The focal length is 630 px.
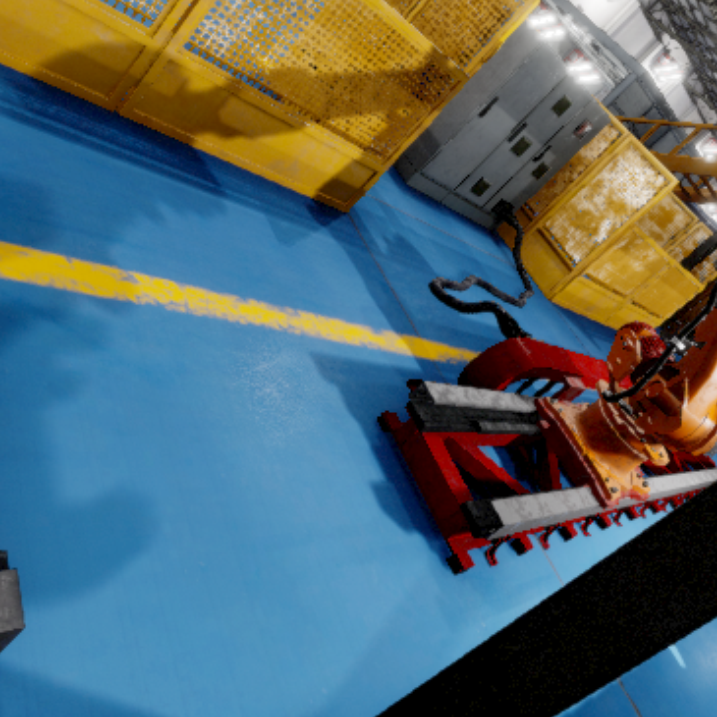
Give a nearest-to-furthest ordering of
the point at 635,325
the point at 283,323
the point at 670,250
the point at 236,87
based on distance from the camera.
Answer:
1. the point at 283,323
2. the point at 236,87
3. the point at 635,325
4. the point at 670,250

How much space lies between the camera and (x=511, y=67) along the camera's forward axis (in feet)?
20.7

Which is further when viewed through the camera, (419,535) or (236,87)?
(236,87)

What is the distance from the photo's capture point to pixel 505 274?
7559 millimetres

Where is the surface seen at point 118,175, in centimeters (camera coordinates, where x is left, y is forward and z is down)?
(123, 342, -98)

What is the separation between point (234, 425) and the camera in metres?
2.81

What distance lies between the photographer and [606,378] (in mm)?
5014

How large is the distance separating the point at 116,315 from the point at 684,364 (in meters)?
3.05

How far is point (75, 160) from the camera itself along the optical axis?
10.7 ft

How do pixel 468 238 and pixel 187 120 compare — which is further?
pixel 468 238

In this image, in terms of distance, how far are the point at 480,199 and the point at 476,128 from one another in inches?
48.8

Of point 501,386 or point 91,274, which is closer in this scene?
point 91,274

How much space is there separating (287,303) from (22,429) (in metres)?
1.74

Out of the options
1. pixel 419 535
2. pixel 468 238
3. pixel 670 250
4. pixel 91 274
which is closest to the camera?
pixel 91 274

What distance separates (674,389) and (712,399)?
21 centimetres

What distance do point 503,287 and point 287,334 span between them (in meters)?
4.19

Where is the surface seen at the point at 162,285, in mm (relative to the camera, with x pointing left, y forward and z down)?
(891, 3075, -363)

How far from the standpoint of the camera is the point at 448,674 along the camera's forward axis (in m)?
1.58

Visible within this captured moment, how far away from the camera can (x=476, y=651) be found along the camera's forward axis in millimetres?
1545

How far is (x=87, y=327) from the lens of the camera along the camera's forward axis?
103 inches

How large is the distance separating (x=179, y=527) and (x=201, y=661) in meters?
0.43

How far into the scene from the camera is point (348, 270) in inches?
179

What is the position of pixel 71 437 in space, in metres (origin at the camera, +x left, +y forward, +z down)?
(0.92, 2.28, 0.24)
